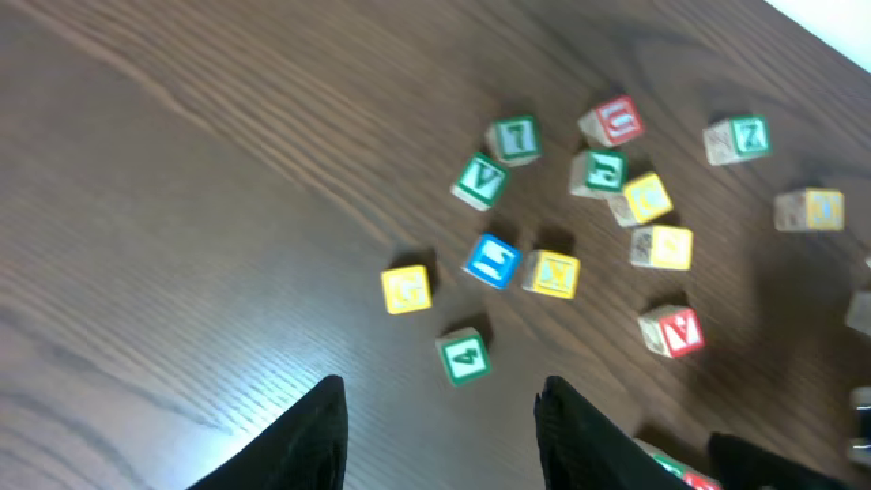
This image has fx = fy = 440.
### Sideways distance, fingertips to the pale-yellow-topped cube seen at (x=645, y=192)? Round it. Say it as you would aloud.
right: fifteen centimetres

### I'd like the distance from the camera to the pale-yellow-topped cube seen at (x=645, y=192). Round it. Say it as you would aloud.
thirty-three centimetres

